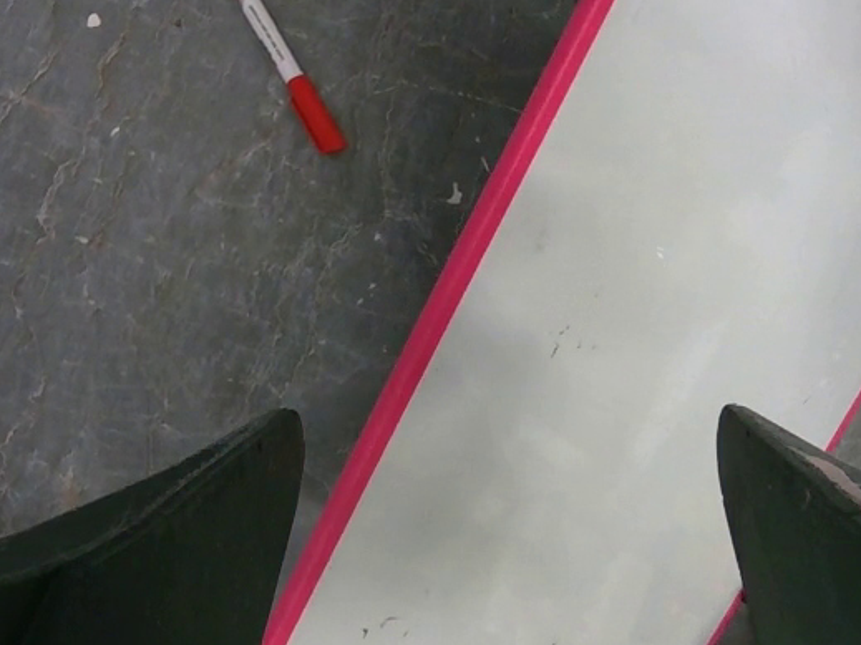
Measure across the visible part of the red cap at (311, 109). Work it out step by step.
Physical size ~ 4.2 cm
Opposite edges: (293, 78), (335, 151)
Size in the image = sqrt((335 - 293)**2 + (151 - 78)**2) = 84 px
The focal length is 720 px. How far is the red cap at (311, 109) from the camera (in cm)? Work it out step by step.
Distance from the camera = focal length * physical size / size in the image = 720 * 4.2 / 84 = 36.0 cm
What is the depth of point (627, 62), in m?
0.178
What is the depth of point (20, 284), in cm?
37.8
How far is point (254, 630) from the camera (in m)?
0.121
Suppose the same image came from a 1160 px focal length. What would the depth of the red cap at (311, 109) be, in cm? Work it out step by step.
Distance from the camera = focal length * physical size / size in the image = 1160 * 4.2 / 84 = 58.0 cm
